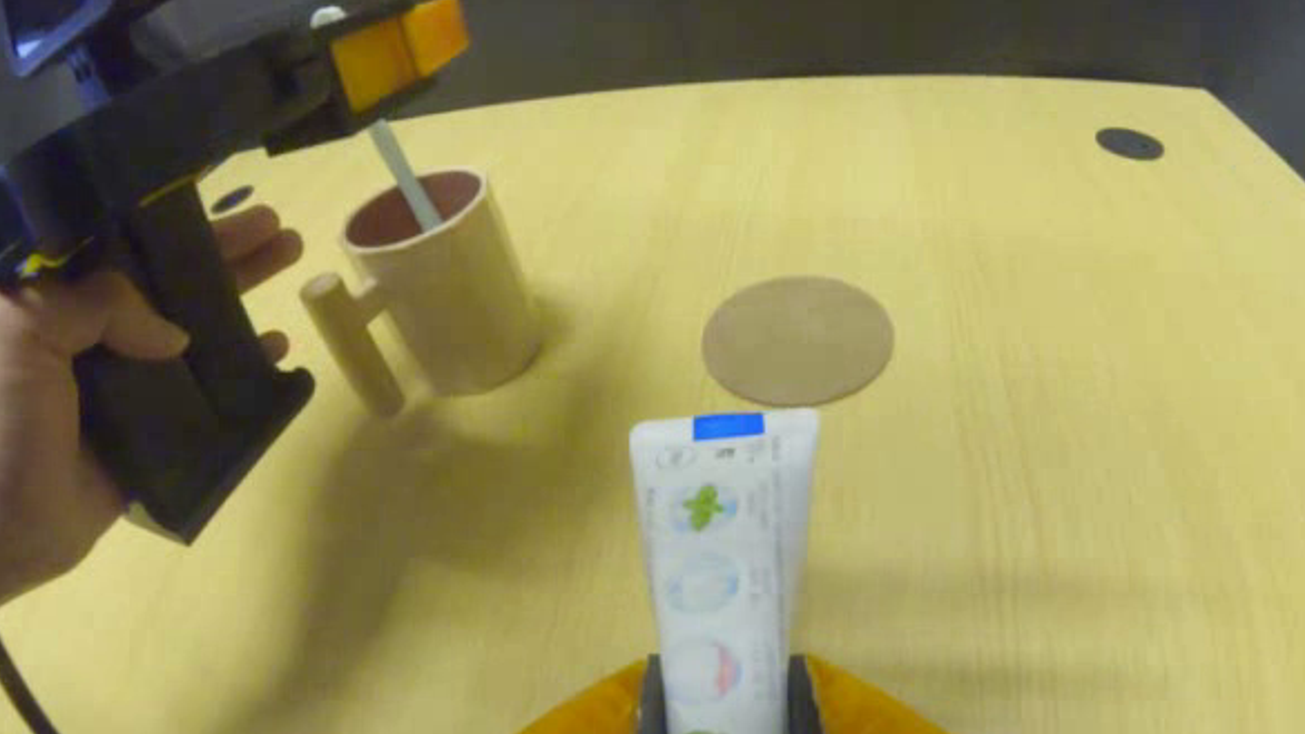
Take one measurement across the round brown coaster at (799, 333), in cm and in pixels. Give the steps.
Actual size ≈ 9.0 cm
Opposite edges: (703, 342), (891, 342)
Size in the image = 891 - 703 = 188 px
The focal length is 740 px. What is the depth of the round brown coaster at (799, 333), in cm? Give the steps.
Distance = focal length * actual size / size in the image = 740 * 9.0 / 188 = 35.4 cm
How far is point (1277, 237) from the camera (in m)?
0.362
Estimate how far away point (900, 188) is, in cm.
44.2
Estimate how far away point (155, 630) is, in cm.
26.1
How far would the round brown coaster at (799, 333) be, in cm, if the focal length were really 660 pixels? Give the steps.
Distance = focal length * actual size / size in the image = 660 * 9.0 / 188 = 31.6 cm
